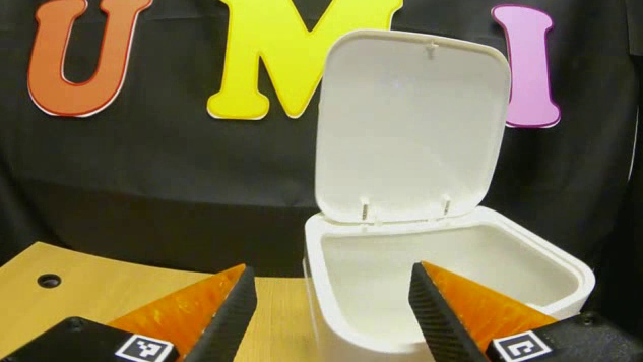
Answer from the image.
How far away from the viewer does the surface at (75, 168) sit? About 49.3 cm
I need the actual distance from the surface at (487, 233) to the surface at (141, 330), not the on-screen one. About 30.7 cm
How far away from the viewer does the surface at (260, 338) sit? About 42.9 cm
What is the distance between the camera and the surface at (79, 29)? About 43.3 cm
